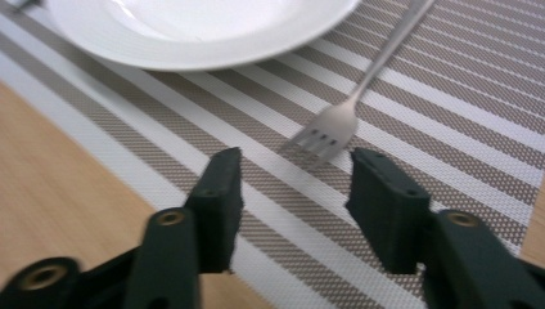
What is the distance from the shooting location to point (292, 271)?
124 millimetres

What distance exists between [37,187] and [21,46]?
122 mm

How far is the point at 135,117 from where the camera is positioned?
6.55 inches

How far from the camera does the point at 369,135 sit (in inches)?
6.08

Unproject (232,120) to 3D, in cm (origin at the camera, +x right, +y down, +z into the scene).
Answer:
(-2.3, -2.0, 16.3)

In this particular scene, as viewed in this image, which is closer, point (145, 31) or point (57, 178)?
point (57, 178)

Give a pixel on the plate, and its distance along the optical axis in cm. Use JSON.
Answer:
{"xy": [193, 30], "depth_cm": 19.2}

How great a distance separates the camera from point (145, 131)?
0.529 feet

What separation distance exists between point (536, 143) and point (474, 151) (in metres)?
0.034

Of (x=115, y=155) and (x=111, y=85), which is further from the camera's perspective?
(x=111, y=85)

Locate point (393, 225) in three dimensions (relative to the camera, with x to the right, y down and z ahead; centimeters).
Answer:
(3.1, 1.8, 7.0)

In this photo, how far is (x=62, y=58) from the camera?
19.3 centimetres

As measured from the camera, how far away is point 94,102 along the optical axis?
0.569 feet

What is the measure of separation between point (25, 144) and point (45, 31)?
101 millimetres

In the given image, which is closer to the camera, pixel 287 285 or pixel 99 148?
pixel 287 285

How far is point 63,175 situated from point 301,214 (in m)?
0.129

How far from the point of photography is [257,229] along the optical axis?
133 millimetres

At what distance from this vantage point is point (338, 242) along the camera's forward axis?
0.129 metres
